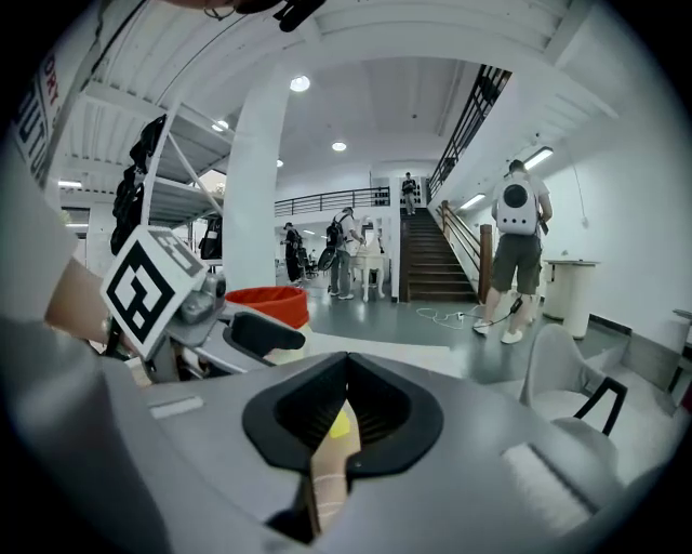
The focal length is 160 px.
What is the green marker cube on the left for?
The cube with the marker pattern is white and black, not green.
Which one is closer to the lens, the spot located at (340, 423) or the point at (450, 298), in this image? Tell me briefly.
Going with the spot located at (340, 423).
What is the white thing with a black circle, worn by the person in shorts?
A backpack
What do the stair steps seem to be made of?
Dark wood
